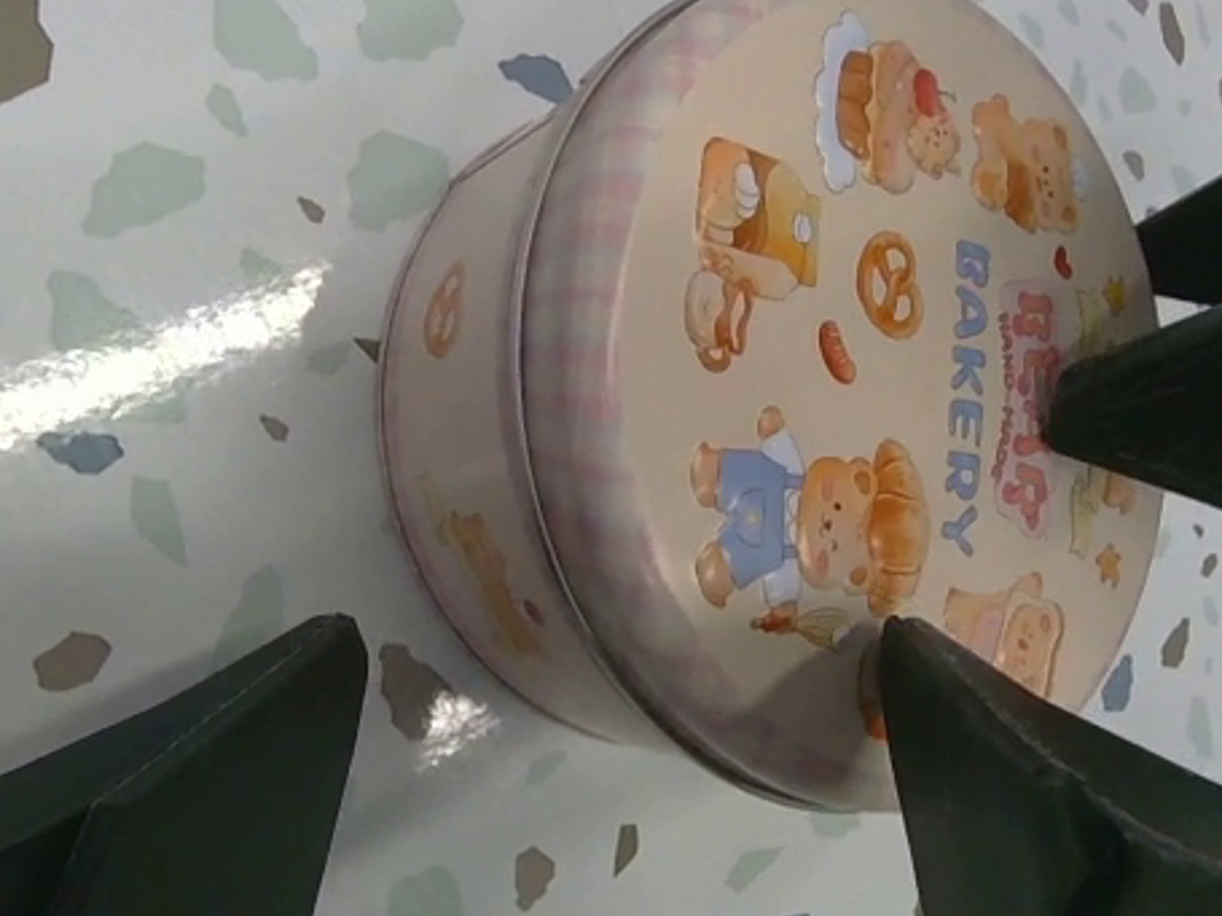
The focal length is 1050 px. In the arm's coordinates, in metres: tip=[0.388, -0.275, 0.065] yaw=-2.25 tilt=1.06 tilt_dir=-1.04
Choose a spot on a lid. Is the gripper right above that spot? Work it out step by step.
Lid: at (833, 240)
Spot straight below the gripper: (617, 638)
Offset right in the image: about 0.022 m
Offset up in the image: about 0.056 m
Image right, in the arm's axes = (cos(yaw), sin(yaw)) = (cos(-2.25), sin(-2.25)) = (-0.628, -0.778)
Image up, in the arm's axes = (-sin(yaw), cos(yaw)) = (0.778, -0.628)
Move = offset right * image right + offset up * image up = 0.022 * (-0.628, -0.778) + 0.056 * (0.778, -0.628) = (0.030, -0.052) m
Goal = tip + move = (0.388, -0.275) + (0.030, -0.052) = (0.418, -0.327) m
Length of the move = sqrt(0.030^2 + (-0.052)^2) = 0.060 m
Lined up (within 0.02 m)? 0.060 >= 0.02, so no
